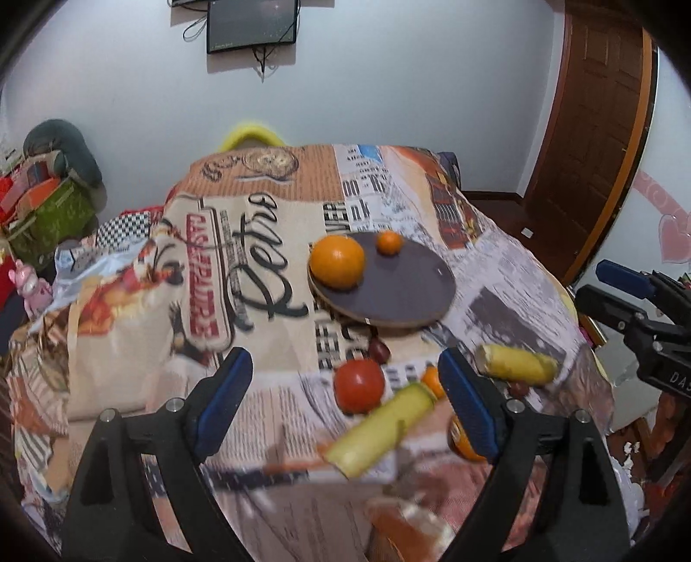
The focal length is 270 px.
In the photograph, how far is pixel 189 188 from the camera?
0.430m

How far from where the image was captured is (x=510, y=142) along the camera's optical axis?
1533 mm

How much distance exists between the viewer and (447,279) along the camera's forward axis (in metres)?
0.344

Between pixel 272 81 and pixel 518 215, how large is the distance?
1.962 metres

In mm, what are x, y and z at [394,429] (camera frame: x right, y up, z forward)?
(39, -121, 187)

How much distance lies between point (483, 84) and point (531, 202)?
107.5 centimetres

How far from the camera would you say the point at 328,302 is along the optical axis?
0.287 m

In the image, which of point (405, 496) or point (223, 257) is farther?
point (223, 257)

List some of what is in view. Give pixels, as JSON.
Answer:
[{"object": "brown wooden door", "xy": [592, 130]}]

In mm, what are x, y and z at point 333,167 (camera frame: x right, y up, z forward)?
(-30, 250, 565)

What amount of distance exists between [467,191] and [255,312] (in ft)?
6.324

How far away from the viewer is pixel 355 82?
41.90 inches

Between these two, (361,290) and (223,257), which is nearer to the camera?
(361,290)

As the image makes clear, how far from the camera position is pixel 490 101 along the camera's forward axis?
1264 mm

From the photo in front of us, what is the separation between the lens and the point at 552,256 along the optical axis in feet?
4.725

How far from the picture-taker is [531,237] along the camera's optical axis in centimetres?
157.2

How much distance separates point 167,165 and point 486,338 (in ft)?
4.860

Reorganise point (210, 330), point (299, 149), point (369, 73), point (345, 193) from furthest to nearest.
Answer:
point (369, 73)
point (299, 149)
point (345, 193)
point (210, 330)
